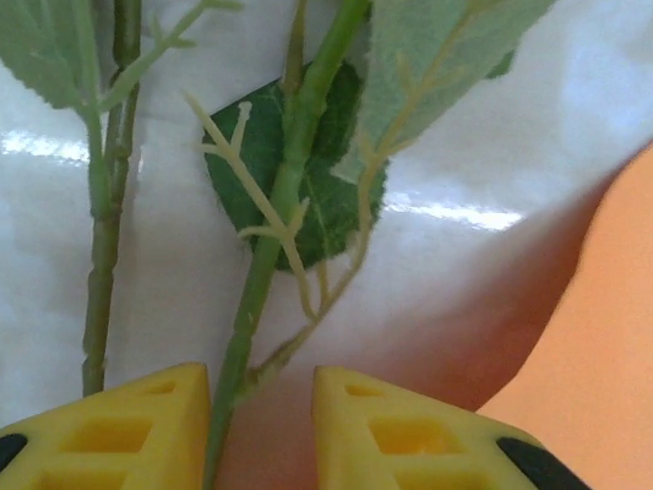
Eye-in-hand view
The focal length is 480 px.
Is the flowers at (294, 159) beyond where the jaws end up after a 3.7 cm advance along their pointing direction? no
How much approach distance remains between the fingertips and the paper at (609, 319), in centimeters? About 2.2 cm along the axis.
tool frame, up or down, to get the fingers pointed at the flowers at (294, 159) It's up in the gripper's frame.
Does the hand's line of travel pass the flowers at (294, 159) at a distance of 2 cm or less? no
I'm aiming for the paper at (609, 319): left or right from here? It's right for the paper at (609, 319).
